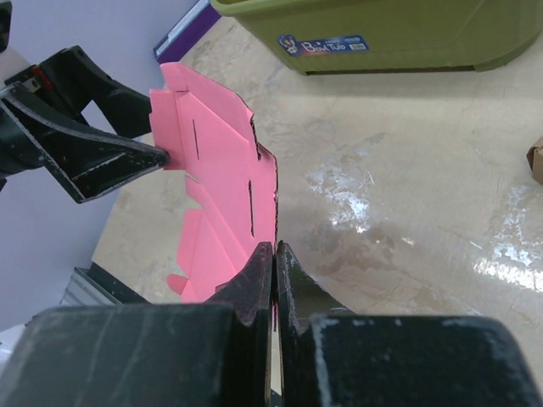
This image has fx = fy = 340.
Of point [336, 212] and point [82, 83], the one farther from the camera is point [336, 212].
Looking at point [424, 227] and point [159, 32], what sits nearer the lens is point [424, 227].
When point [265, 110] and point [122, 172] are compared by camera distance, the farther is point [265, 110].
Along the camera's viewing axis, point [199, 140] is 0.250 m out.
The direct distance between point [336, 212] and point [199, 140] works out to 0.220 m.
distance from point [82, 83] to point [122, 172] is roughly 0.118 m
The estimated distance from point [424, 227] to point [159, 32] is 0.752 m.
